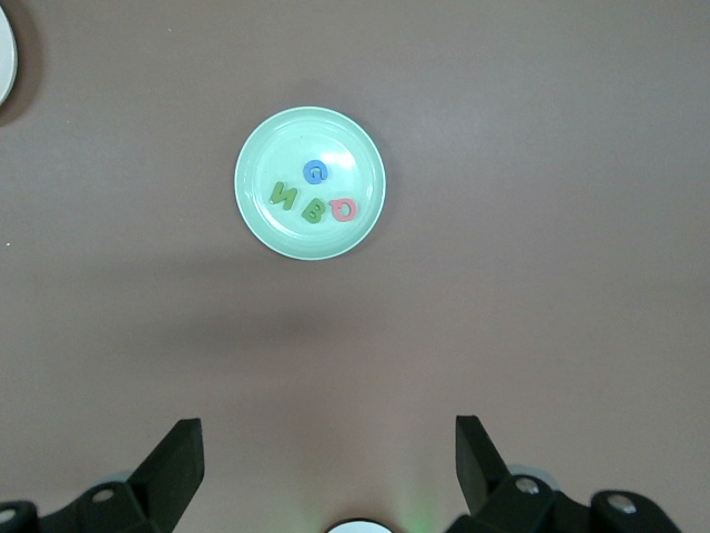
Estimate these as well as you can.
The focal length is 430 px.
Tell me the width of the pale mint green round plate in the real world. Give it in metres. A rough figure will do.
0.20 meters
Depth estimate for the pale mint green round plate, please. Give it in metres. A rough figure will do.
0.58 meters
